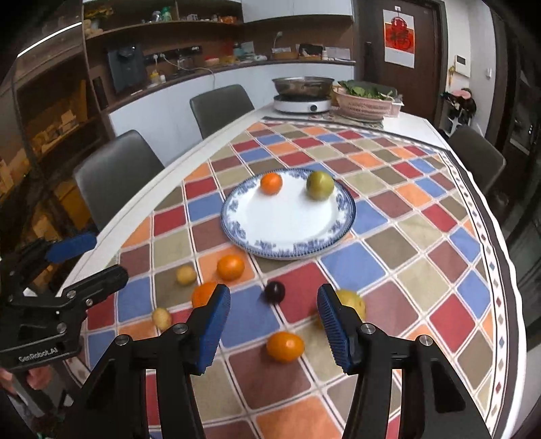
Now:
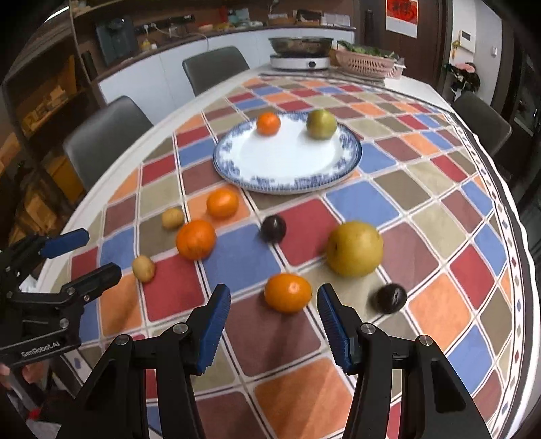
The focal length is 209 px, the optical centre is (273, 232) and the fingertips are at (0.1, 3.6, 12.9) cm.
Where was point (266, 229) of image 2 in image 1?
[268, 292]
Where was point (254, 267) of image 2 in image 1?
[258, 323]
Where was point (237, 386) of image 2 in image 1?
[243, 416]
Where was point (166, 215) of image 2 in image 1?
[179, 272]
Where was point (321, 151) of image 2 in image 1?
[318, 213]
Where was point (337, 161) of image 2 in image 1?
[332, 225]
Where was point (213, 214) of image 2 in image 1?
[222, 275]
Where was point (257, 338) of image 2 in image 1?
[260, 381]
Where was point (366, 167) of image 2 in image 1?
[358, 228]
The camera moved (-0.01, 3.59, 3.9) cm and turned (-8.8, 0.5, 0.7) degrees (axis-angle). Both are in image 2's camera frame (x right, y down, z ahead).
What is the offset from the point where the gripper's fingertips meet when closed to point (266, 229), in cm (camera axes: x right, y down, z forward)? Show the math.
Match in image 1: (268, 292)
Lens distortion: too large to triangulate
Depth: about 19.6 cm
Right of the camera = (x - centre x) * depth / focal length = (266 - 273) * 19.6 / 209 = -0.7 cm
Down from the camera = (y - centre y) * depth / focal length = (229 - 232) * 19.6 / 209 = -0.3 cm
From the fingertips = (right, down, depth) - fingertips = (-0.7, -0.3, 19.6) - (0.1, 3.6, 12.9) = (-0.8, -3.9, 6.7) cm
If I closed now, would that point be between the fingertips? no
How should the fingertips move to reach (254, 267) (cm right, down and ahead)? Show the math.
Match in image 1: (258, 323)
Lens distortion: too large to triangulate
Depth: about 19.3 cm
Right of the camera = (x - centre x) * depth / focal length = (254 - 273) * 19.3 / 209 = -1.8 cm
Down from the camera = (y - centre y) * depth / focal length = (267 - 232) * 19.3 / 209 = 3.2 cm
From the fingertips = (right, down, depth) - fingertips = (-1.8, 3.2, 19.3) - (0.1, 3.6, 12.9) = (-1.9, -0.4, 6.4) cm
If I closed now, would that point be between the fingertips? no
